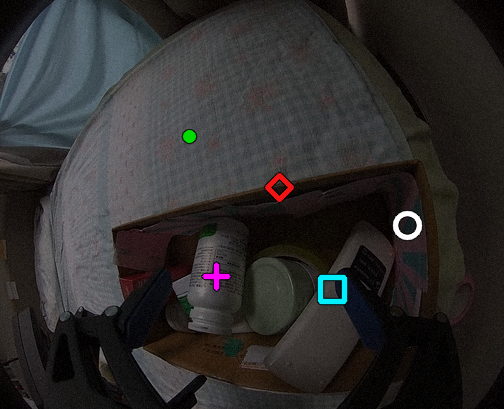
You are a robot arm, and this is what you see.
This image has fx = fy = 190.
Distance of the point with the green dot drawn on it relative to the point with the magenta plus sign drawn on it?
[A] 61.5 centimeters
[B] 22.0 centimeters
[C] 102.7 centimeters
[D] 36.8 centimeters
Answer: [B] 22.0 centimeters
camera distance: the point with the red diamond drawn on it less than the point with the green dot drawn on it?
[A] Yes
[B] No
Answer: [A] Yes
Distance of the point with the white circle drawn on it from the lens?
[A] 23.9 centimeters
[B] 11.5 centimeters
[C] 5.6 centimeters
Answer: [B] 11.5 centimeters
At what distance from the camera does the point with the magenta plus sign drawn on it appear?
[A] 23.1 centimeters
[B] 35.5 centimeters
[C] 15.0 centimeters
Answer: [C] 15.0 centimeters
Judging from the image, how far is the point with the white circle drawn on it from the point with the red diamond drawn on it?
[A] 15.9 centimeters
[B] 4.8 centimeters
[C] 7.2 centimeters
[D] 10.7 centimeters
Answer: [D] 10.7 centimeters
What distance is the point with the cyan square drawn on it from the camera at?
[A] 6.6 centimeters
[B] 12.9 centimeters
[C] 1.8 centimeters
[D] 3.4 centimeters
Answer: [B] 12.9 centimeters
